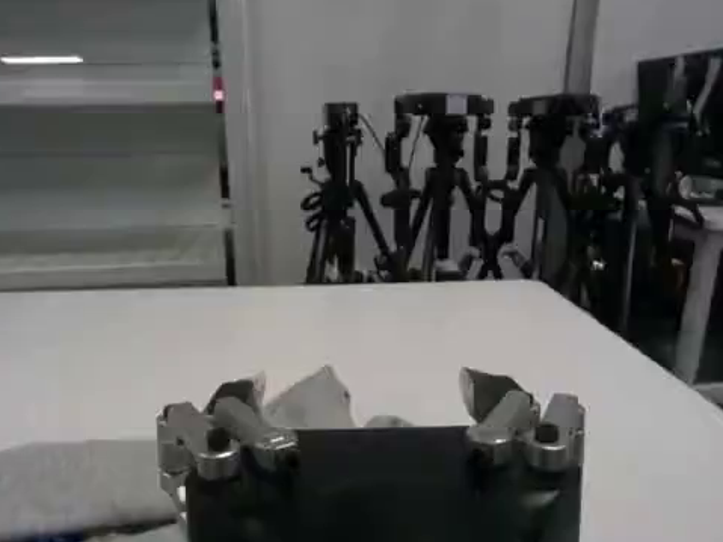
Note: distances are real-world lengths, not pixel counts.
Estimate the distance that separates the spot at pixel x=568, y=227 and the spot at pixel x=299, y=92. 86.7 cm
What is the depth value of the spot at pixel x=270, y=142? 153.0 cm
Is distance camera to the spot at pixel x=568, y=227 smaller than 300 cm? Yes
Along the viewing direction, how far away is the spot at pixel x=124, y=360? 48.9 cm
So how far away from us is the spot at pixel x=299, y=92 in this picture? 152.0 cm
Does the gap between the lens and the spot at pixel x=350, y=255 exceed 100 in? No
